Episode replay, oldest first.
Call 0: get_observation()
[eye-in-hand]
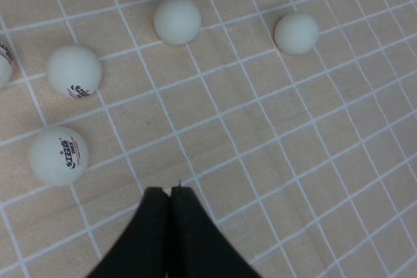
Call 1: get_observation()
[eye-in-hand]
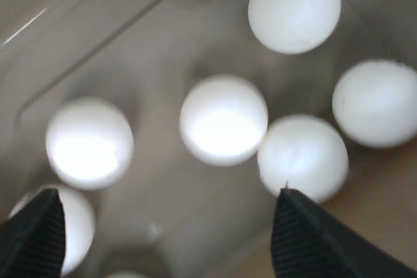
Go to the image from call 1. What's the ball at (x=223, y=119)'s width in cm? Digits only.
3.9
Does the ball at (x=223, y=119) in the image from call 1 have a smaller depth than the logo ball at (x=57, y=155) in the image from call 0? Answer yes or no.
yes
